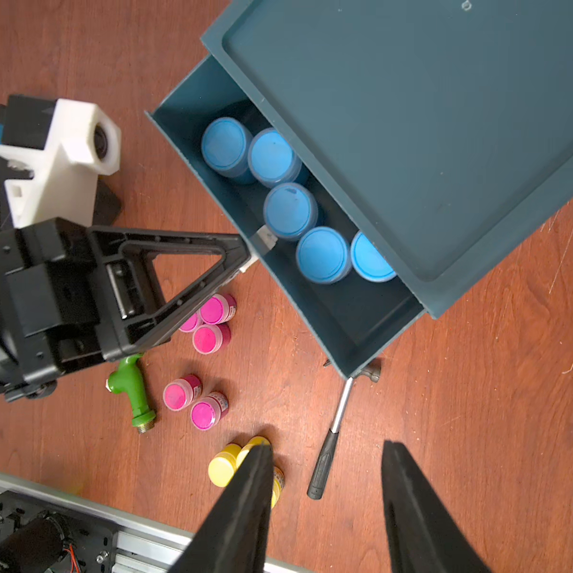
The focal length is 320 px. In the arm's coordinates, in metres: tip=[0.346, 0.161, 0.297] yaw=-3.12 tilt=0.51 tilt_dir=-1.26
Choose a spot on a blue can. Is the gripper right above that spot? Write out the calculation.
Blue can: pixel (226, 138)
Going straight down, the gripper lands at: (369, 334)
Error right in the picture ≈ -0.090 m
Error up in the picture ≈ 0.143 m
Picture right, in the arm's axes = (cos(yaw), sin(yaw)) = (cos(-3.12), sin(-3.12)) = (-1.000, -0.022)
Picture up, in the arm's axes = (-sin(yaw), cos(yaw)) = (0.022, -1.000)
Move = error right × picture right + error up × picture up = -0.090 × (-1.000, -0.022) + 0.143 × (0.022, -1.000) = (0.093, -0.141) m
Target = tip + move = (0.346, 0.161) + (0.093, -0.141) = (0.439, 0.020) m
Distance to move = √(0.093² + (-0.141)²) = 0.169 m
Lined up (within 0.02 m)? 0.169 ≥ 0.02, so no
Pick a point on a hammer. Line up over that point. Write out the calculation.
Hammer: pixel (327, 444)
Going straight down, the gripper lands at: (369, 334)
Error right in the picture ≈ -0.048 m
Error up in the picture ≈ -0.121 m
Picture right, in the arm's axes = (cos(yaw), sin(yaw)) = (cos(-3.12), sin(-3.12)) = (-1.000, -0.022)
Picture up, in the arm's axes = (-sin(yaw), cos(yaw)) = (0.022, -1.000)
Move = error right × picture right + error up × picture up = -0.048 × (-1.000, -0.022) + (-0.121) × (0.022, -1.000) = (0.045, 0.122) m
Target = tip + move = (0.346, 0.161) + (0.045, 0.122) = (0.391, 0.283) m
Distance to move = √(0.045² + 0.122²) = 0.130 m
Lined up before moving (within 0.02 m)? 0.130 ≥ 0.02, so no
